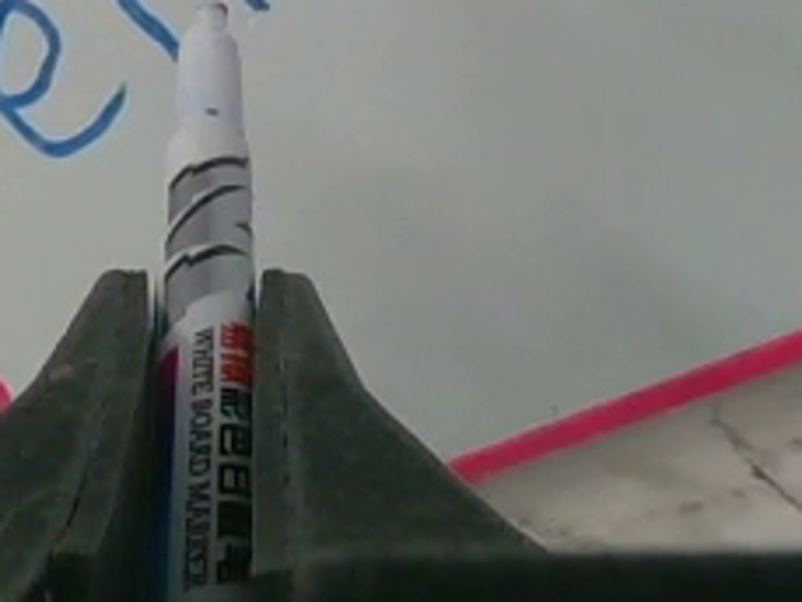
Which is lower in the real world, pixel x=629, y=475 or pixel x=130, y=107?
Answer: It's pixel x=629, y=475.
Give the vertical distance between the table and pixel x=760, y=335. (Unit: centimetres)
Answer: Its height is 3.5cm.
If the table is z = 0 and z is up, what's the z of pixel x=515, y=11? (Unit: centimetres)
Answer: Its height is 7.3cm.
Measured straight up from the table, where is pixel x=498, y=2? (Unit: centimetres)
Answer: Its height is 7.4cm.
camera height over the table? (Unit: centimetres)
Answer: It's 30.9cm up.
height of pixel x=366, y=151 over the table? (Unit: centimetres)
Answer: Its height is 6.6cm.
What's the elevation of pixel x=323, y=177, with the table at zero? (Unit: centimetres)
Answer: It's 6.6cm up.
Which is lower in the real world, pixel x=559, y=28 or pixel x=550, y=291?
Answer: Pixel x=550, y=291 is lower.
